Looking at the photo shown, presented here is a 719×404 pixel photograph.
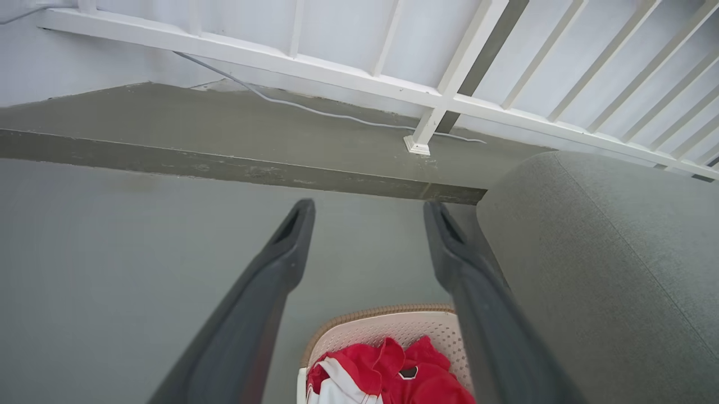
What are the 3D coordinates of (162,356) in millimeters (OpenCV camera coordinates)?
(-292, 242, 393)

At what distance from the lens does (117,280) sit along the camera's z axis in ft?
1.442

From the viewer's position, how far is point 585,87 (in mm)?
750

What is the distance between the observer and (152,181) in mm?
580

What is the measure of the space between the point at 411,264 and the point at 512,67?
0.737 meters

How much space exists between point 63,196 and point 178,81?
0.385 metres

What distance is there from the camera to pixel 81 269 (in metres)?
0.432

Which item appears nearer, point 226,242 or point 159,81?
point 226,242

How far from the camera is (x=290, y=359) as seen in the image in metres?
0.443

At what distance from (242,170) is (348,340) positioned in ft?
1.394

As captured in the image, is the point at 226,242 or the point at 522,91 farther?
the point at 522,91

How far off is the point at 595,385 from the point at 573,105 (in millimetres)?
832

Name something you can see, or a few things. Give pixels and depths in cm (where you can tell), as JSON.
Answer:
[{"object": "thin white wire", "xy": [313, 111]}, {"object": "raised ledge", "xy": [224, 128], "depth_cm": 64.9}, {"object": "white railing", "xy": [449, 100], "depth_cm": 72.8}]

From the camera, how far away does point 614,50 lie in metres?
0.672

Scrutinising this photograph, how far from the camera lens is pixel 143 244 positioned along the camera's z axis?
49.0cm

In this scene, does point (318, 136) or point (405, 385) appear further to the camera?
point (318, 136)

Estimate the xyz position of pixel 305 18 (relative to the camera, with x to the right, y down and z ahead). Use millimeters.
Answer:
(-147, -485, 751)

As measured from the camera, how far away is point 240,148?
0.621 metres
